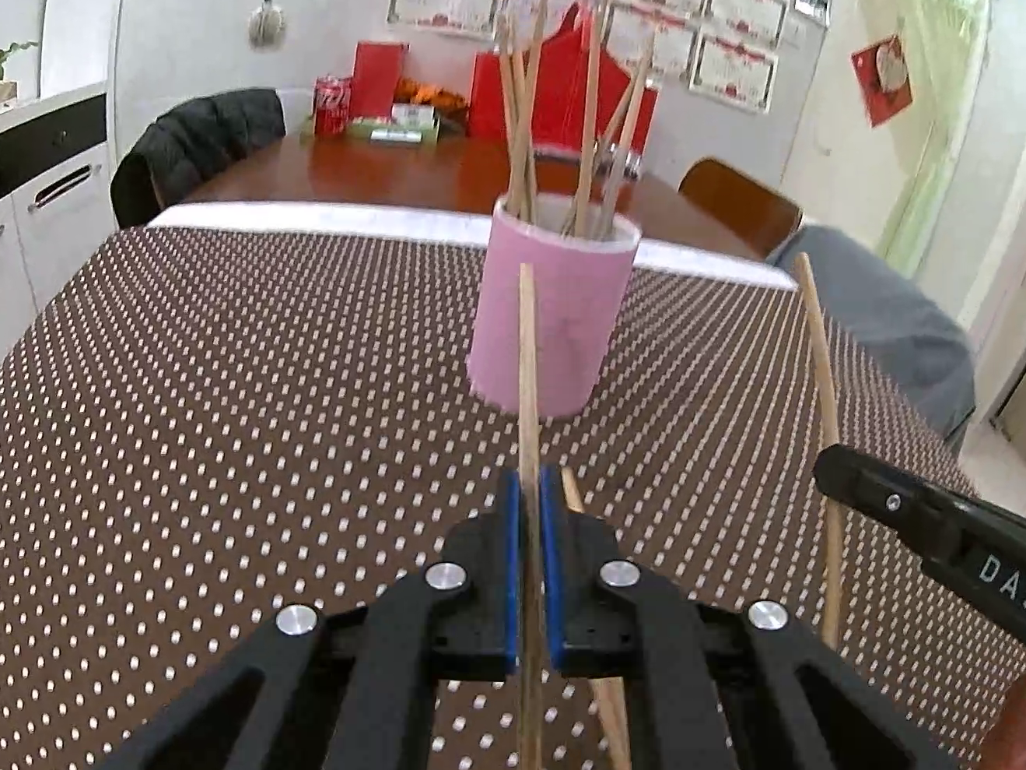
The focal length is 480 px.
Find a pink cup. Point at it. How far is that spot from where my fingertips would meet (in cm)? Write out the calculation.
Where the fingertips would meet: pixel (522, 486), depth ≈ 13.1 cm
Pink cup: pixel (581, 276), depth ≈ 23.0 cm
Forward = object depth − fingertip depth = 23.0 − 13.1 = 9.9 cm
Right of the fingertips ≈ 2.9 cm
Down from the fingertips ≈ -7.6 cm
Straight-line distance = √(forward² + right² + down²) = √(9.9² + 2.9² + (-7.6)²) = 12.8 cm
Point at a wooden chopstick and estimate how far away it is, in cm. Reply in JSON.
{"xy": [828, 403], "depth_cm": 15.6}
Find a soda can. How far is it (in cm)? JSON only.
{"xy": [330, 90], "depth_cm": 75.9}
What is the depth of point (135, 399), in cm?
21.6
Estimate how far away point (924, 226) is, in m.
1.527
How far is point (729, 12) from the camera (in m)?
0.998
